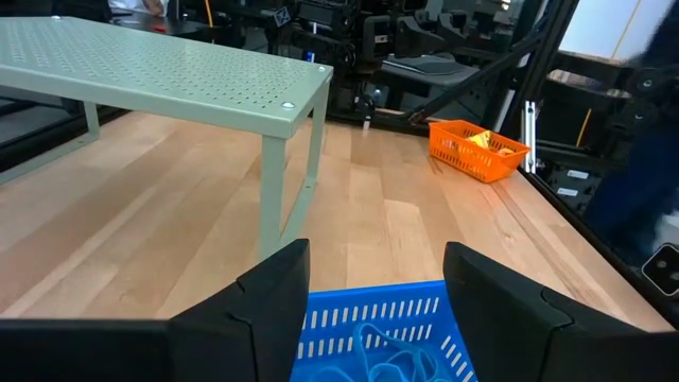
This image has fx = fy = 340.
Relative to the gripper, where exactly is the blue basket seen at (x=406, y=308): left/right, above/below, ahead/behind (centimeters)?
right: 4.0 cm, down: 11.8 cm, forward: 12.5 cm
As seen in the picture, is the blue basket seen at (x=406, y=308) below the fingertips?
yes
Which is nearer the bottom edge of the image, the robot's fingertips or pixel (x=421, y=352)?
pixel (x=421, y=352)
